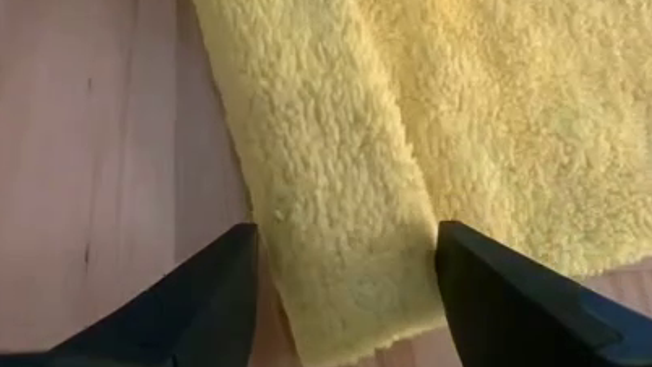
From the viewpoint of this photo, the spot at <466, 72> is 144 mm away.
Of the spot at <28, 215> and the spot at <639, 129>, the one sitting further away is the spot at <639, 129>.
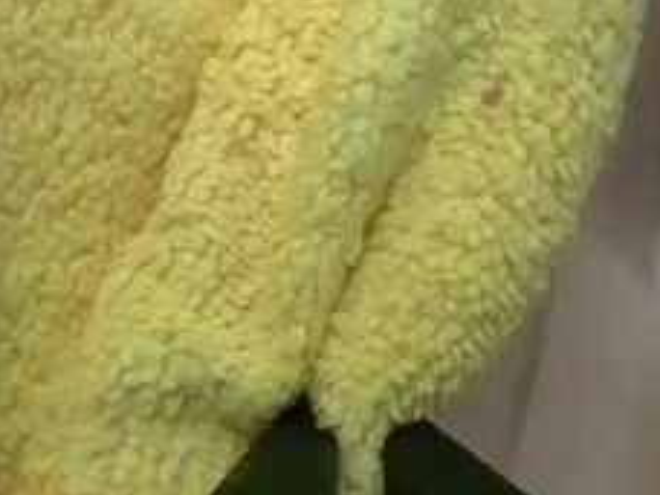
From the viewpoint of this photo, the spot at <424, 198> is 106 mm away.
